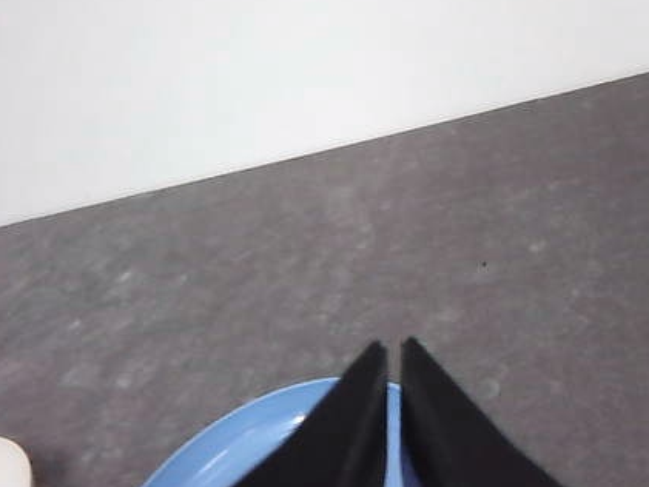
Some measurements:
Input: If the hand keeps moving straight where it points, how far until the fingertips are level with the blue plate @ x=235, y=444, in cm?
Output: 22.7 cm
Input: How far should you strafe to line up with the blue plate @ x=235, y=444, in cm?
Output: 9.2 cm left
